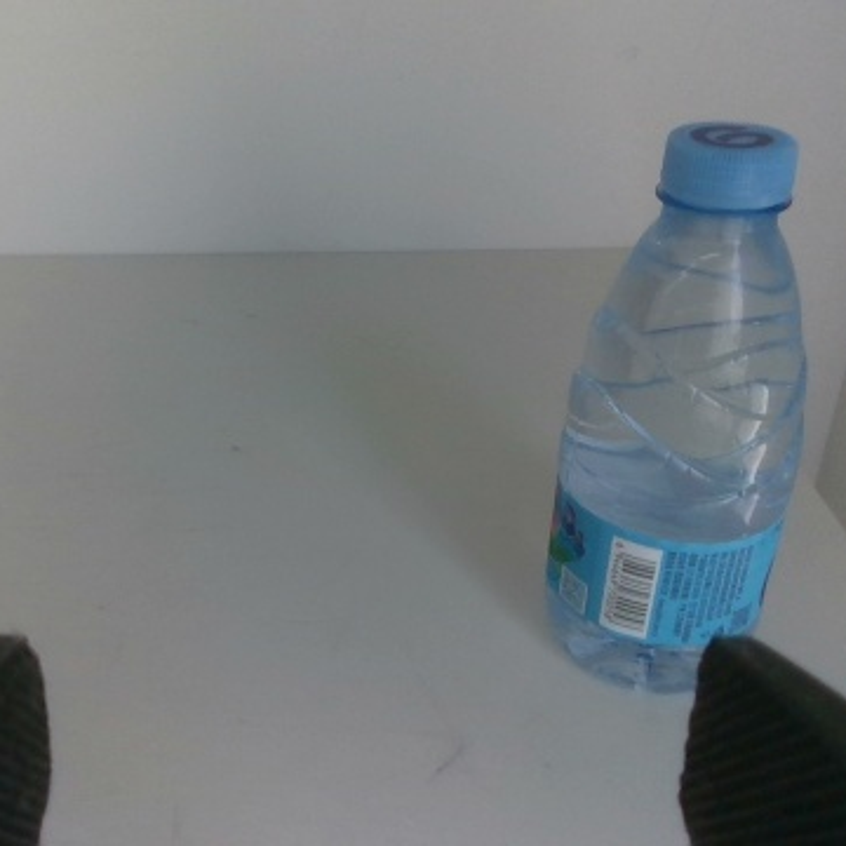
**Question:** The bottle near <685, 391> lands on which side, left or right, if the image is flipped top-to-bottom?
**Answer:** Right.

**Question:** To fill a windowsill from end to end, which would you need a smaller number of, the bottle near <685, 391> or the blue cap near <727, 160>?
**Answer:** The bottle.

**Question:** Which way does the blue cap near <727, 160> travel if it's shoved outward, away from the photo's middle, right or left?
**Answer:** Right.

